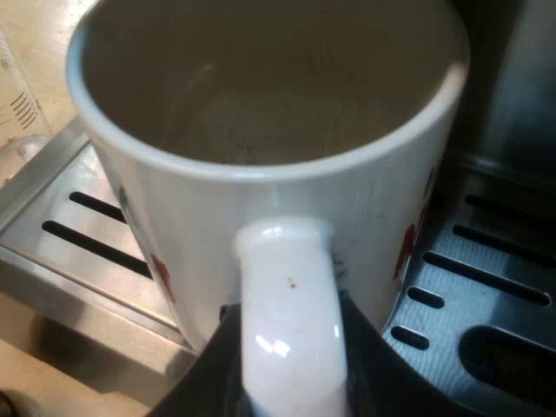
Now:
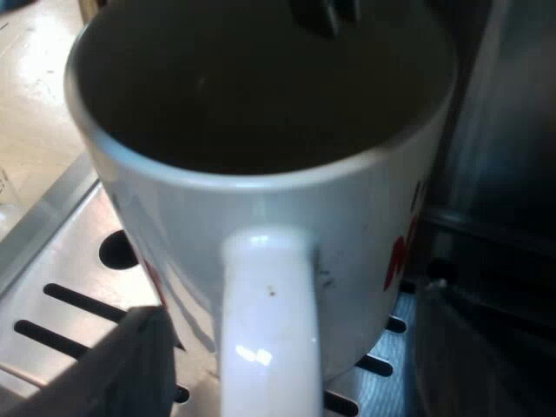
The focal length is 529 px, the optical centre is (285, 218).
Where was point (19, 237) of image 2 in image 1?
[50, 155]
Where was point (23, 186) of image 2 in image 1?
[54, 121]
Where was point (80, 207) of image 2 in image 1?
hidden
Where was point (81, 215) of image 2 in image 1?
hidden
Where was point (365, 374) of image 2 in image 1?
hidden
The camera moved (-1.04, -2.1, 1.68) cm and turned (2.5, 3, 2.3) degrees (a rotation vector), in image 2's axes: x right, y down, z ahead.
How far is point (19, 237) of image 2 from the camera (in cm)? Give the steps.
In image 1: (50, 155)
Lens distortion: small
Corrected for the turn = (50, 155) rotated by (-2.5, -3, -2.3) degrees = (15, 187)
Disparity in y = 187 − 237 = -50 px
Pixels from centre = 187 − 218 = -31 px
Depth = (focal length × move down − pixels from centre × move ahead) ÷ disparity = (529 × (-2.1) − (-31) × 1.68) ÷ (-50) = (-1110.9 − (-52.08)) ÷ (-50) = -1058.82 ÷ (-50) = 21.2 cm
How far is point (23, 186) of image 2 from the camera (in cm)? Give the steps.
In image 1: (54, 121)
Lens distortion: small
Corrected for the turn = (54, 121) rotated by (-2.5, -3, -2.3) degrees = (19, 153)
Disparity in y = 153 − 186 = -33 px
Pixels from centre = 153 − 218 = -65 px
Depth = (focal length × move down − pixels from centre × move ahead) ÷ disparity = (529 × (-2.1) − (-65) × 1.68) ÷ (-33) = (-1110.9 − (-109.2)) ÷ (-33) = -1001.7 ÷ (-33) = 30.4 cm
